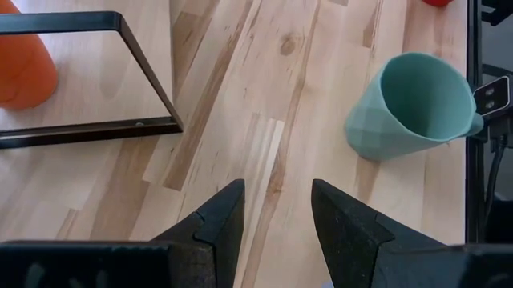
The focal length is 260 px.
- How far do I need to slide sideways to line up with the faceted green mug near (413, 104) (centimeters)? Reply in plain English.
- I need to move sideways to line up with the faceted green mug near (413, 104), and the move is 15.9 cm to the right.
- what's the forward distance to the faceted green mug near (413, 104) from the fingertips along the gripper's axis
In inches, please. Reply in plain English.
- The forward distance from the fingertips along the tool axis to the faceted green mug near (413, 104) is 7.3 in.
